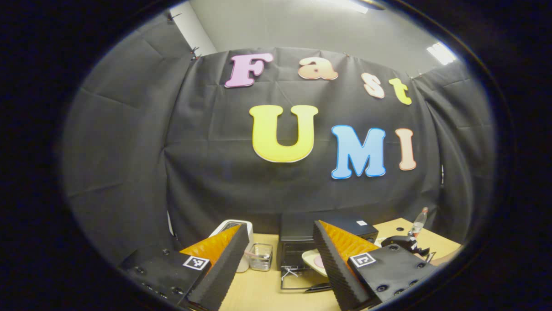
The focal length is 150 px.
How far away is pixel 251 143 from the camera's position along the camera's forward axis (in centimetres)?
68.7

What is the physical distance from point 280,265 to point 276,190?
1.288ft

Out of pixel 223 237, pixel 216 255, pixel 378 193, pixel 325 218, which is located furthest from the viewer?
pixel 378 193

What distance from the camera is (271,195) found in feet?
2.211

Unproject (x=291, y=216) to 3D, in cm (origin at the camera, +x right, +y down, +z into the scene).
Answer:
(6.4, 28.2, 54.7)

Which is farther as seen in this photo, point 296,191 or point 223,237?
point 296,191

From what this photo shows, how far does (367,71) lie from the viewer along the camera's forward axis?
715mm

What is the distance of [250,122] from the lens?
70.5 centimetres

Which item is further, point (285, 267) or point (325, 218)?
point (325, 218)

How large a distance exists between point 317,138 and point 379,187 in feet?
1.612

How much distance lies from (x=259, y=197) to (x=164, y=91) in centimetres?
84.3

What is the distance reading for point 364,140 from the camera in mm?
688

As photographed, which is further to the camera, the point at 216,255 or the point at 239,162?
the point at 239,162

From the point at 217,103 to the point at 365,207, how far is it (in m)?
1.068

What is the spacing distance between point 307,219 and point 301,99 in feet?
2.172

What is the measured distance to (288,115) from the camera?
28.19 inches

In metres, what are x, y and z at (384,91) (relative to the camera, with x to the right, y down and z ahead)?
(0.720, -0.493, 0.685)

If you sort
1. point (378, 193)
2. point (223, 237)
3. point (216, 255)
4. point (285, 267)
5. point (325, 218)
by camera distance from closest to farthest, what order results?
point (216, 255), point (223, 237), point (285, 267), point (325, 218), point (378, 193)

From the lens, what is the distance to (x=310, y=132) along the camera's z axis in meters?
0.687

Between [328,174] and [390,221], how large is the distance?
637mm

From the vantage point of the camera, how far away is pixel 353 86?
0.707 m

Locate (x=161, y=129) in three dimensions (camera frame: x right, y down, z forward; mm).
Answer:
(-595, -162, 576)
